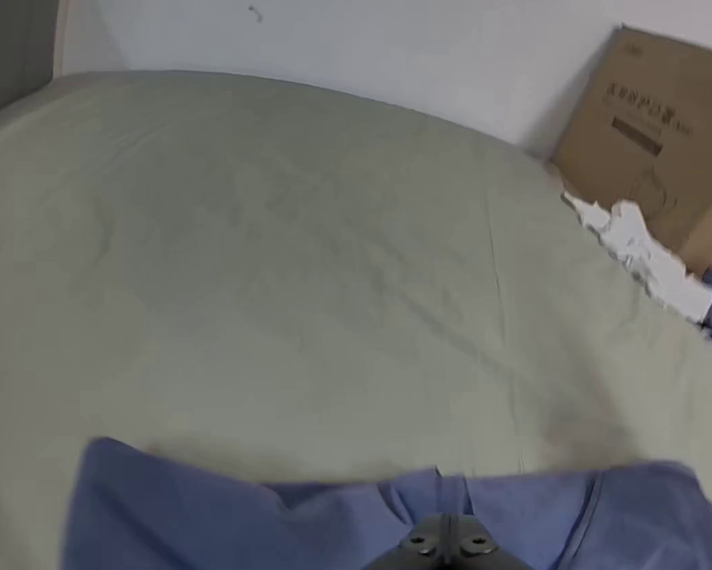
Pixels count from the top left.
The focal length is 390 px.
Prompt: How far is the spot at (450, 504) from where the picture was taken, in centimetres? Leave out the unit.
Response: 18.5

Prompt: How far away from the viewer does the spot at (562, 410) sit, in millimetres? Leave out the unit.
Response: 273

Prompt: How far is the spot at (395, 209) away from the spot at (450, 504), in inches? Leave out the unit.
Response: 14.0

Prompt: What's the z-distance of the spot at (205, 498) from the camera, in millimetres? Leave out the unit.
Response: 164

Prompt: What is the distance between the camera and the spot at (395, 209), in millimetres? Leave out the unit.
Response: 470

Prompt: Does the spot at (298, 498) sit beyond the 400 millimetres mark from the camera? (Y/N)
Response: N

